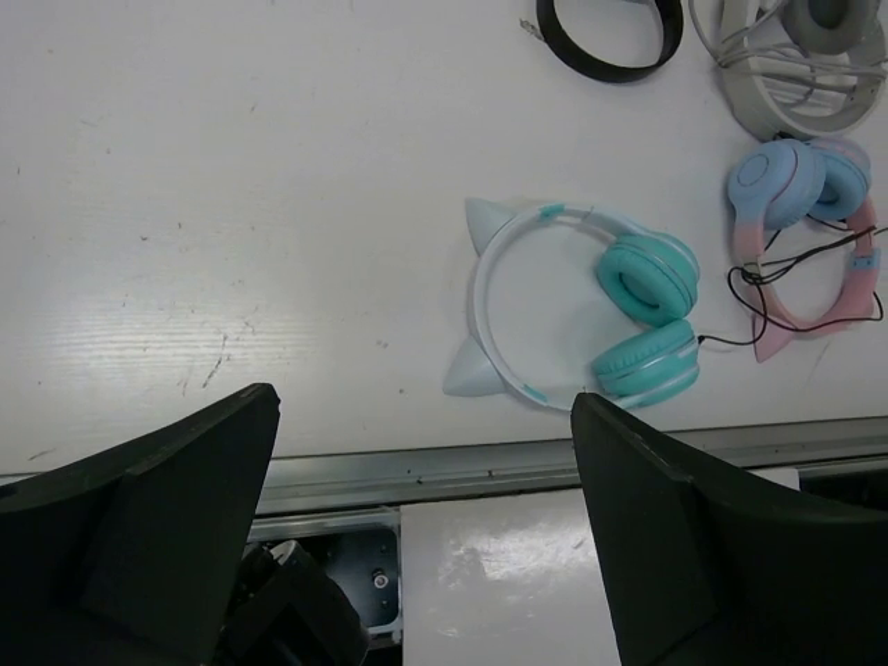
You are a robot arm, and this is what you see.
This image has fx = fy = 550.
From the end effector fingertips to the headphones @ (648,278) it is 0.343 m.
